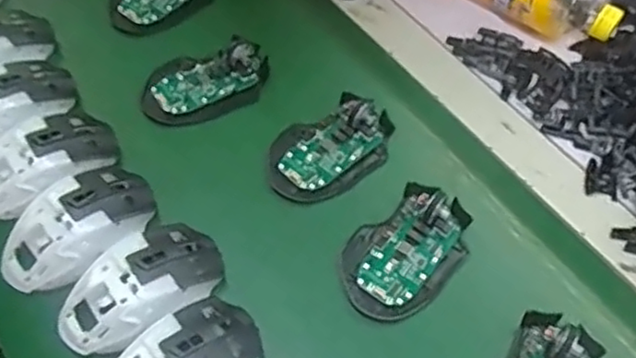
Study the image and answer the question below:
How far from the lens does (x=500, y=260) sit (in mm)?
497

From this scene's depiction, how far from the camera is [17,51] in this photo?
1.818ft

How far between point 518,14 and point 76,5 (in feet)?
1.382

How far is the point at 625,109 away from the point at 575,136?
0.051 m

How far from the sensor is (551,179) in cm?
54.4

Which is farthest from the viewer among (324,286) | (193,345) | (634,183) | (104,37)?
(104,37)

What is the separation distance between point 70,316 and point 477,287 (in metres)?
0.290

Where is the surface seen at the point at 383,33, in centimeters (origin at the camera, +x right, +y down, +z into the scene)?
(6.3, -13.9, 62.7)

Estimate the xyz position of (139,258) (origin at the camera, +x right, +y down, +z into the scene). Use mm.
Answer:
(-122, 54, 442)

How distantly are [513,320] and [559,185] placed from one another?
0.131 m

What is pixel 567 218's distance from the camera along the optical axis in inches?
20.69

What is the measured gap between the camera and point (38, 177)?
0.482 metres

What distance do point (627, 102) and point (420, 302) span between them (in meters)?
0.268

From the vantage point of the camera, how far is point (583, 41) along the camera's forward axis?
632mm

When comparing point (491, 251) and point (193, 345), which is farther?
point (491, 251)

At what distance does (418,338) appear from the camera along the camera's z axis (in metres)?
0.463

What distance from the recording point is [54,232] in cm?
45.6

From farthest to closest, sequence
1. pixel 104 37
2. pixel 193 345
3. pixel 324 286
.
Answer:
pixel 104 37 → pixel 324 286 → pixel 193 345

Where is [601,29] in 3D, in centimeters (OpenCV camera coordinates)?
(26.1, -13.7, 60.6)

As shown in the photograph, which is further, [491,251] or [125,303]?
[491,251]

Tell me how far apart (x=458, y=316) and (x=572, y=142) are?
7.82 inches

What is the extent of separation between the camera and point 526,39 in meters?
0.623

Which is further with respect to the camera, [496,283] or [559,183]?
[559,183]
